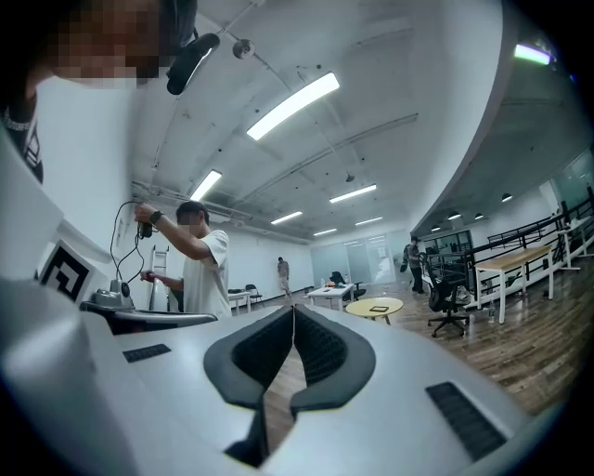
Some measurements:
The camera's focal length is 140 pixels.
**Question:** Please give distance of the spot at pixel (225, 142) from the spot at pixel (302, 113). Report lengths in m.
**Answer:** approximately 1.451 m

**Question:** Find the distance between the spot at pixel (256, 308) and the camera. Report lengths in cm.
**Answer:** approximately 427.9 cm

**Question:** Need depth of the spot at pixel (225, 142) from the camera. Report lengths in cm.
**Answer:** approximately 213.5 cm

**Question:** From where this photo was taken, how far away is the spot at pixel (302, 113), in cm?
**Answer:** approximately 182.9 cm

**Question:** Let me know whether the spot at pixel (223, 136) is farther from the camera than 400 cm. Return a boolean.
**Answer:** false

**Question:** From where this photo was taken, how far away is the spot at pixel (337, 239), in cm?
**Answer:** approximately 741.4 cm

